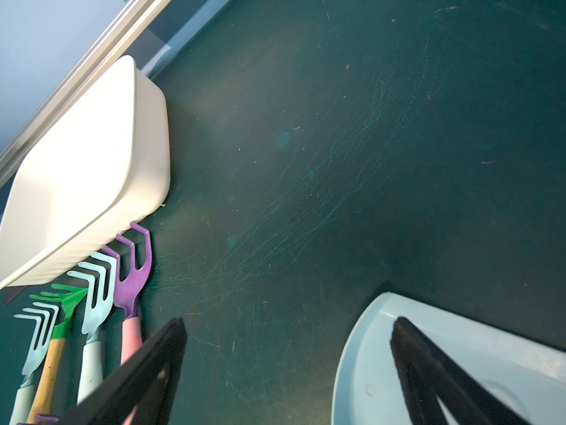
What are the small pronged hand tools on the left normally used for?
Raking or loosening soil
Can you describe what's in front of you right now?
I'm looking at a scuffed dark green surface, with a white plastic container at the left and a group of small pronged tools in light blue, green and purple below it. A pale blue, shallow plastic item with a rounded corner is at the lower right. My two dark gripper fingers show at the bottom, and they aren't holding anything.
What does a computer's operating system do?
It manages the computer's hardware and lets other programs run on it.
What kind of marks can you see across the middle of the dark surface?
Fine, pale, branching scratches
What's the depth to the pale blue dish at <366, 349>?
6.8 inches.
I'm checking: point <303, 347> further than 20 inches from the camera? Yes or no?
No.
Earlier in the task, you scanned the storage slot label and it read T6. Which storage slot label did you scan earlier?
T6
